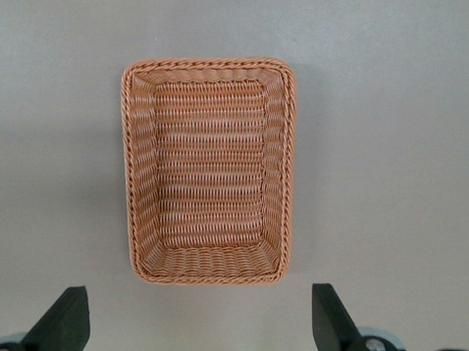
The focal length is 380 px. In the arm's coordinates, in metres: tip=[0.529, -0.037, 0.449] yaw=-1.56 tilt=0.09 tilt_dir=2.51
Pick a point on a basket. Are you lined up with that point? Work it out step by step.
Basket: at (209, 122)
Spot straight below the gripper: (231, 139)
Error right in the picture ≈ -0.035 m
Error up in the picture ≈ 0.027 m
Picture right, in the arm's axes = (cos(yaw), sin(yaw)) = (cos(-1.56), sin(-1.56)) = (0.011, -1.000)
Picture up, in the arm's axes = (-sin(yaw), cos(yaw)) = (1.000, 0.011)
Move = error right * picture right + error up * picture up = -0.035 * (0.011, -1.000) + 0.027 * (1.000, 0.011) = (0.027, 0.035) m
New position = tip + move = (0.529, -0.037) + (0.027, 0.035) = (0.556, -0.002) m
Length of the move = sqrt(0.027^2 + 0.035^2) = 0.044 m
Lined up (within 0.02 m)? 0.044 >= 0.02, so no
